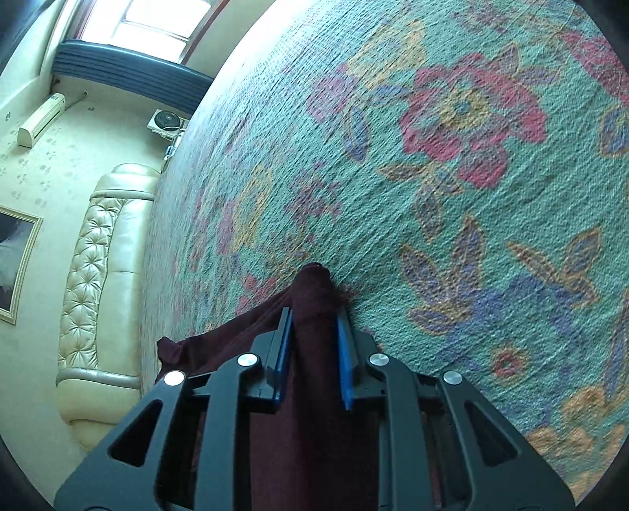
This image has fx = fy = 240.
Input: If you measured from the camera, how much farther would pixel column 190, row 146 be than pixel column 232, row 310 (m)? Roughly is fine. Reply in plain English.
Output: It's 0.55 m deeper.
